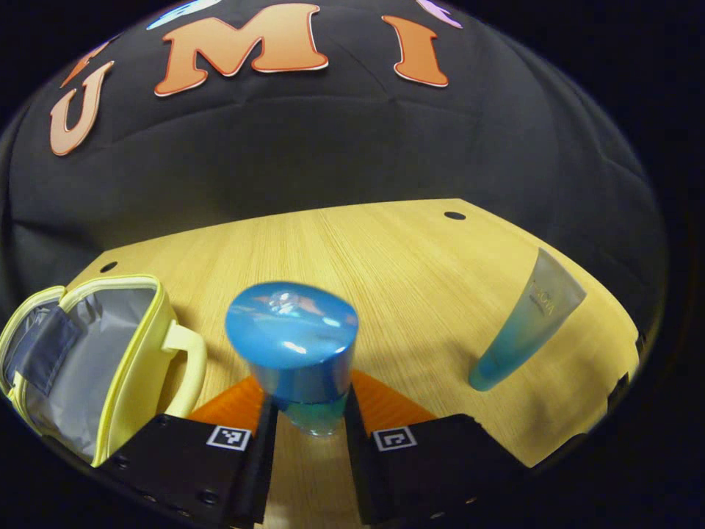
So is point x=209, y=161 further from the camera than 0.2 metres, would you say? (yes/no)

Yes.

